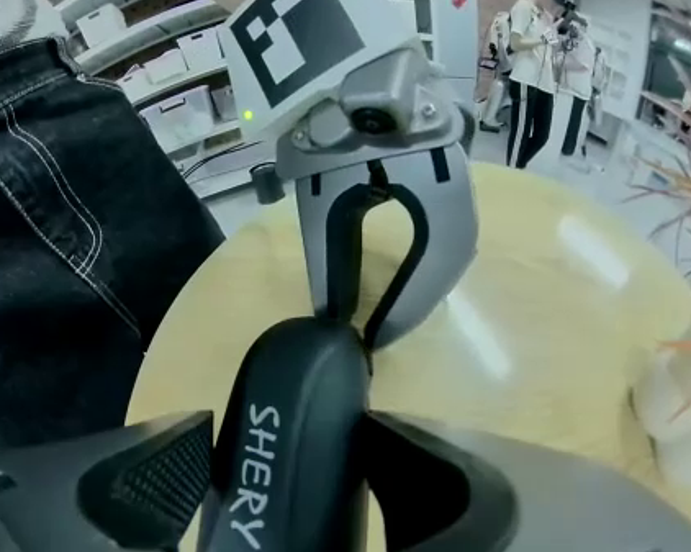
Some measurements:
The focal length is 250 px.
Is the case at x=280, y=506 more distant from the camera than 4 cm? Answer yes or no.

yes

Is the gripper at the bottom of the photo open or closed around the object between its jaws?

It looks partly open, with its jaws held apart by the dark object between them.

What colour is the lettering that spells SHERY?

The lettering is white.

Which is at less depth: the spot at x=338, y=459 or the spot at x=202, y=99? Use a full sentence.

In this photo, of the spot at x=338, y=459 and the spot at x=202, y=99, the one closer to the camera is the spot at x=338, y=459.

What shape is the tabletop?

The tabletop looks round.

